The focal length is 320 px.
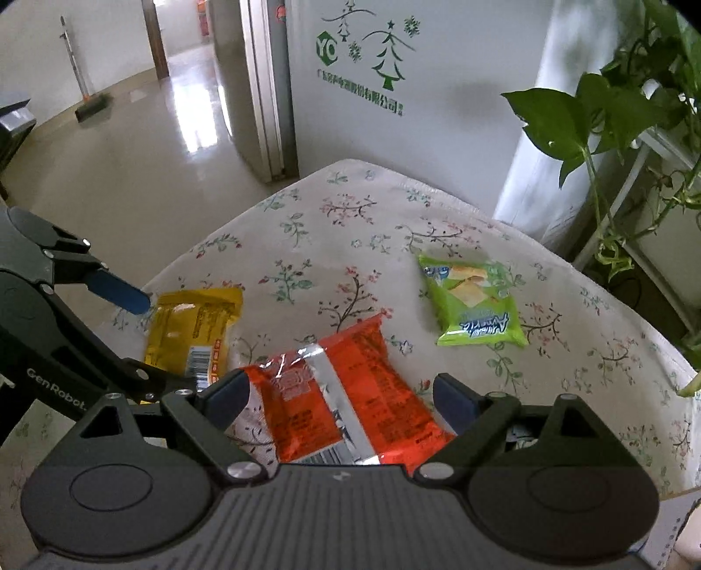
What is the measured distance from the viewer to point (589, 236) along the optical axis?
1.335 ft

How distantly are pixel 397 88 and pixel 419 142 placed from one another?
0.232 feet

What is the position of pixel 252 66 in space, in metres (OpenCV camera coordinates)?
(-0.180, -0.476, 0.523)

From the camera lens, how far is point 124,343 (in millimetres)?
201

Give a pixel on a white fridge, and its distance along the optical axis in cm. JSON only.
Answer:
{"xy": [372, 110], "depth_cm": 36.9}

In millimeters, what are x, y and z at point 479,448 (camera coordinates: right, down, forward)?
(30, 32, 61)

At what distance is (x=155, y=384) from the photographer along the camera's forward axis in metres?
0.133

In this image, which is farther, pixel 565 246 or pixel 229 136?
pixel 229 136

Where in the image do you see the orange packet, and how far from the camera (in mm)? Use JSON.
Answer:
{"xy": [350, 395], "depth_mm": 154}

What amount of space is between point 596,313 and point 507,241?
0.364ft

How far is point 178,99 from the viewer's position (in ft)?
4.521

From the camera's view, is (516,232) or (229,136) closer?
(516,232)

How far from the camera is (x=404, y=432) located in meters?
0.146

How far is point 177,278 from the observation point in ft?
0.780

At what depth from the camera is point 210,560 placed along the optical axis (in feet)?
0.102

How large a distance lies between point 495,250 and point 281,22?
1.972ft

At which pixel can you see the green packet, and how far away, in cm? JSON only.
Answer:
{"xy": [471, 303], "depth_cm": 21.3}

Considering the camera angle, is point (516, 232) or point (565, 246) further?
point (565, 246)

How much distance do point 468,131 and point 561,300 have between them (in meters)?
0.174

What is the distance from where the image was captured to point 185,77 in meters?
1.702
